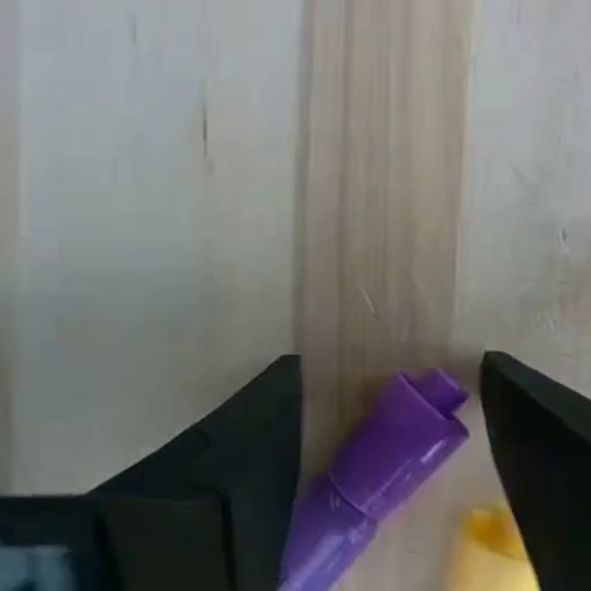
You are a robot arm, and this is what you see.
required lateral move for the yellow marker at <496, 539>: Right.
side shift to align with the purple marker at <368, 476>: Left by 0.8 cm.
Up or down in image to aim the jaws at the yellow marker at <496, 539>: Down.
